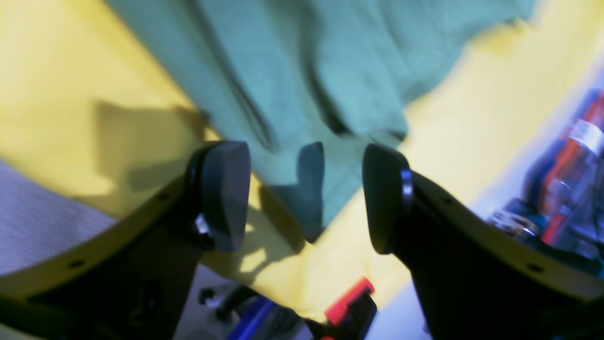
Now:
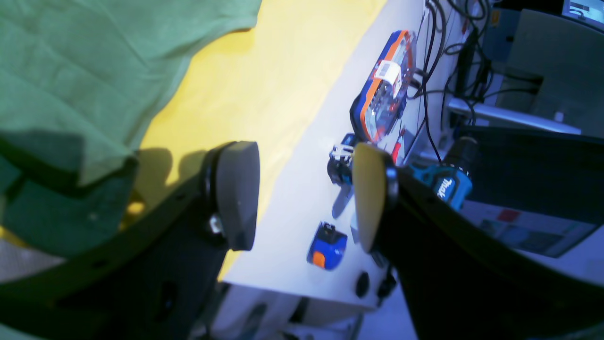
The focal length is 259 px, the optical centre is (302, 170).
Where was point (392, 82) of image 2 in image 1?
[591, 147]
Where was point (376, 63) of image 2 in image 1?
[571, 122]
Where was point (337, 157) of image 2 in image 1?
[498, 226]
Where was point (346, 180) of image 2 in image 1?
hidden
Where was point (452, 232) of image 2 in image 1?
on the gripper
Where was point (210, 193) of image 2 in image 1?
on the gripper
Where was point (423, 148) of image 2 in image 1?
[583, 224]
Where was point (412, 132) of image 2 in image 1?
[578, 203]
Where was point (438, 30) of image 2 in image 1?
out of view
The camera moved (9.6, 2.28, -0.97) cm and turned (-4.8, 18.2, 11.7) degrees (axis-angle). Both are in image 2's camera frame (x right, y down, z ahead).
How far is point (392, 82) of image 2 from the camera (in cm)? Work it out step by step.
Match in image 1: (591, 147)
Lens distortion: too large to triangulate
Depth ≈ 46.9 cm
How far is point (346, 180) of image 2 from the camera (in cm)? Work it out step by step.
Match in image 1: hidden, so can't triangulate
Depth ≈ 43.9 cm
